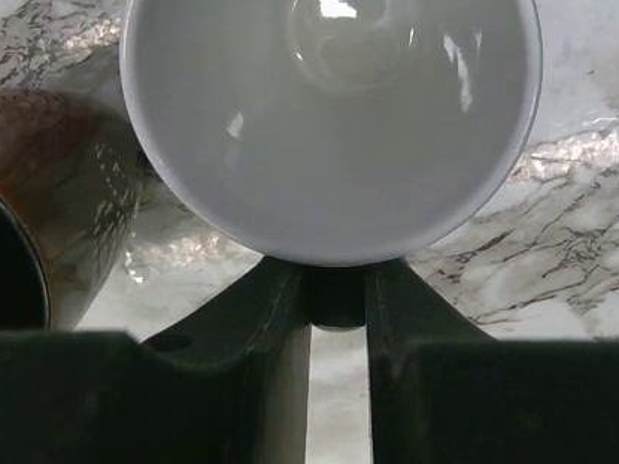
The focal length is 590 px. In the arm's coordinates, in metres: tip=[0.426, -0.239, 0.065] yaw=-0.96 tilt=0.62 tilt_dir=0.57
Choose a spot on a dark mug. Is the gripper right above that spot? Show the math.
Dark mug: at (15, 187)
Going straight down, the gripper lands at: (341, 234)
Error right in the picture ≈ -0.060 m
Error up in the picture ≈ 0.025 m
Picture right, in the arm's axes = (cos(yaw), sin(yaw)) = (cos(-0.96), sin(-0.96)) = (0.574, -0.819)
Picture up, in the arm's axes = (-sin(yaw), cos(yaw)) = (0.819, 0.574)
Move = error right × picture right + error up × picture up = -0.060 × (0.574, -0.819) + 0.025 × (0.819, 0.574) = (-0.014, 0.063) m
New position = tip + move = (0.426, -0.239) + (-0.014, 0.063) = (0.412, -0.176) m
Distance to move = √((-0.014)² + 0.063²) = 0.065 m
Lined up (within 0.02 m)? 0.065 ≥ 0.02, so no
